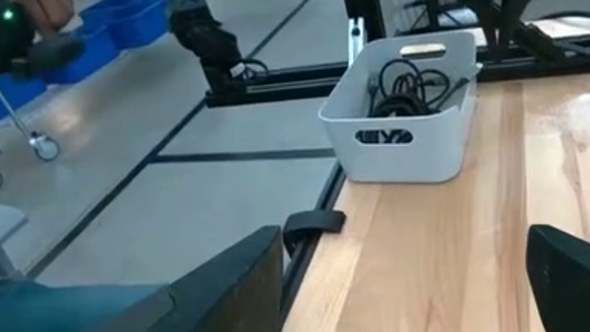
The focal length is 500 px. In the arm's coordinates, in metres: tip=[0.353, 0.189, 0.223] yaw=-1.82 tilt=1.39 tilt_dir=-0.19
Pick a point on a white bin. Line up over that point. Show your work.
White bin: pixel (423, 162)
Where the gripper would land: below the image
Gap right in the image ≈ 0.001 m
Gap up in the image ≈ 0.320 m
Image right, in the arm's axes = (cos(yaw), sin(yaw)) = (cos(-1.82), sin(-1.82)) = (-0.247, -0.969)
Image up, in the arm's axes = (-sin(yaw), cos(yaw)) = (0.969, -0.247)
Move = gap right × image right + gap up × image up = 0.001 × (-0.247, -0.969) + 0.320 × (0.969, -0.247) = (0.310, -0.080) m
New position = tip + move = (0.353, 0.189) + (0.310, -0.080) = (0.663, 0.109) m
Length of the move = √(0.310² + (-0.080)²) = 0.320 m
Lined up before moving (within 0.02 m)? 0.320 ≥ 0.02, so no
